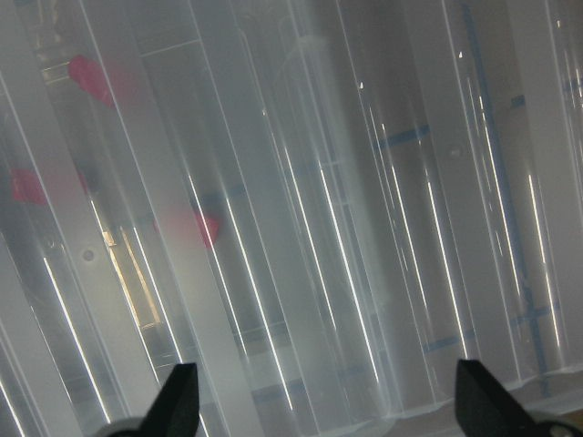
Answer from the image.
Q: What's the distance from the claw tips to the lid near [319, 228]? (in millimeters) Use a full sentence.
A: The separation between the fingertips and the lid near [319, 228] measures 301 millimetres.
